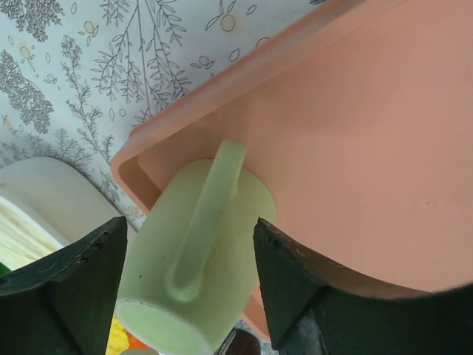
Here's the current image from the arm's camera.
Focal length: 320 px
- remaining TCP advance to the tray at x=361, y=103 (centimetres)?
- That'd be 4.9 cm.
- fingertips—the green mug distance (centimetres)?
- Approximately 2.7 cm.
